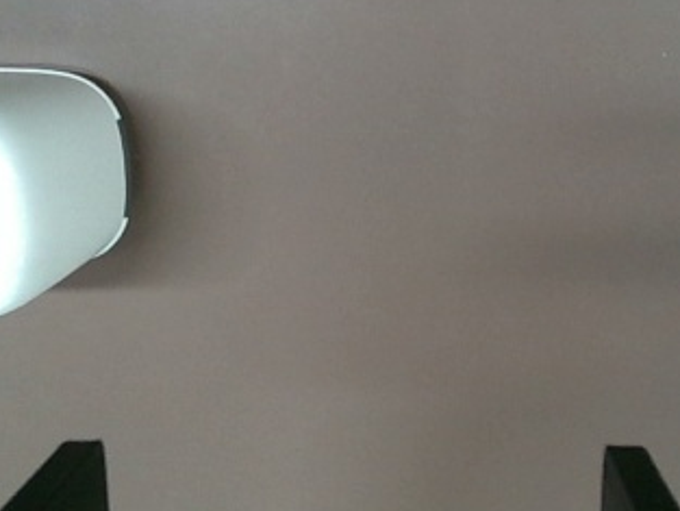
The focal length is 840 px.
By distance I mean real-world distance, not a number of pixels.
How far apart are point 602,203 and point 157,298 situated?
332 mm

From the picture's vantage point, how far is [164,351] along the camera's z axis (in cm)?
65.1

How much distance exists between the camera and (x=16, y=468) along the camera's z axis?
0.692 meters

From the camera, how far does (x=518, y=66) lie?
0.564 m

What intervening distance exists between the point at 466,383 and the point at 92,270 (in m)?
0.288

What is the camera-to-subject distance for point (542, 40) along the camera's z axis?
0.557 metres

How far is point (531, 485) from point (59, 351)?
0.372 m

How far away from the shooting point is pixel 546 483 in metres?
0.650

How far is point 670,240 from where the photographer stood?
58.7 cm

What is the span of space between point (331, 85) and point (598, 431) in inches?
12.80

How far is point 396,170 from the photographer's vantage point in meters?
0.593

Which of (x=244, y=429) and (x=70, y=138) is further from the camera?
(x=244, y=429)

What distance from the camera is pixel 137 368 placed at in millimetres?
657

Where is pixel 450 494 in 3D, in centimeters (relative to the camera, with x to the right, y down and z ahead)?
(8.6, 18.3, 66.1)

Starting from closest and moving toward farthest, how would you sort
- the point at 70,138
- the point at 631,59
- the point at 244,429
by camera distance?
the point at 70,138, the point at 631,59, the point at 244,429

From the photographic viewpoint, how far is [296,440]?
66.0 centimetres

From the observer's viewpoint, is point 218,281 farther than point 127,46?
Yes

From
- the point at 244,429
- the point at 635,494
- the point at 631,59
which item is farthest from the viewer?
the point at 244,429

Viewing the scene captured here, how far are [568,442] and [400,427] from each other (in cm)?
12.7

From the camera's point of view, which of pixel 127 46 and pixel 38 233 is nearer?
pixel 38 233

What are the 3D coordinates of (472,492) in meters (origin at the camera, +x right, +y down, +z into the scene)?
(0.103, 0.181, 0.658)

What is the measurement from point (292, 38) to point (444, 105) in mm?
115

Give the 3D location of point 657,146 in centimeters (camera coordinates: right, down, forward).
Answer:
(22.2, -7.6, 56.9)
